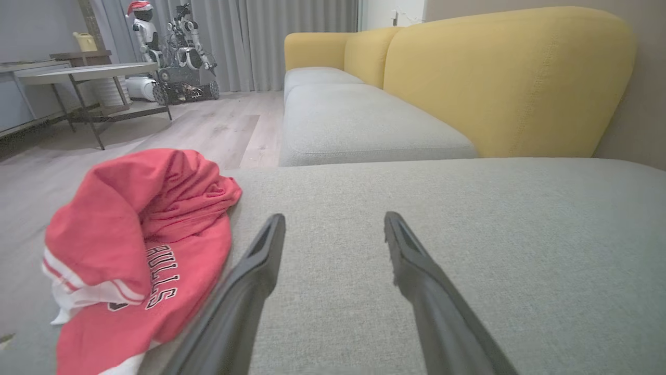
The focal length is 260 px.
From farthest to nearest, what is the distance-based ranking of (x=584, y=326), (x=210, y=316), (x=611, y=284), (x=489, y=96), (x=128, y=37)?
(x=128, y=37), (x=489, y=96), (x=611, y=284), (x=584, y=326), (x=210, y=316)

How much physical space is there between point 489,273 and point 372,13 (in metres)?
3.103

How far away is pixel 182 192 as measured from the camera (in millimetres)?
280

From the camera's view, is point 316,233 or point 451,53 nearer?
point 316,233

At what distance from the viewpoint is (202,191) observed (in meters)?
0.300

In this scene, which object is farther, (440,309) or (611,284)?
(611,284)

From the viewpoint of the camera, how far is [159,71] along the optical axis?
265.9 cm

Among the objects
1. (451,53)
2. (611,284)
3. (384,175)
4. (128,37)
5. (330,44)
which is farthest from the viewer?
(128,37)

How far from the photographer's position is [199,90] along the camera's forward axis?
2.877 m

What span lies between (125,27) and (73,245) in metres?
4.106

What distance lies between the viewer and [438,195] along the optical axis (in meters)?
0.369

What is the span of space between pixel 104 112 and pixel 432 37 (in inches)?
116.94

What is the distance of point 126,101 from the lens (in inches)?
100.91

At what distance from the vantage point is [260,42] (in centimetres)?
326.8

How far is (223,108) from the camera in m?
2.595

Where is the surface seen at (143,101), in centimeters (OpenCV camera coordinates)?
(-218.9, -112.9, 286.3)

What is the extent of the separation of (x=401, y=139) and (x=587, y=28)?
47.9 centimetres

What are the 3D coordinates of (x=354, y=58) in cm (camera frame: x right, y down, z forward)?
(18.9, -124.2, 222.3)

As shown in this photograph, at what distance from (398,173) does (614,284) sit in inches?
11.64

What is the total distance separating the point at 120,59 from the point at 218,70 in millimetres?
1165

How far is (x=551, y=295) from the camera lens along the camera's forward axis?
0.229 m

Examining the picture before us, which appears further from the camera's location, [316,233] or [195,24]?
[195,24]

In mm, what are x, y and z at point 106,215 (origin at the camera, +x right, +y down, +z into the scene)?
(-189, 14, 205)
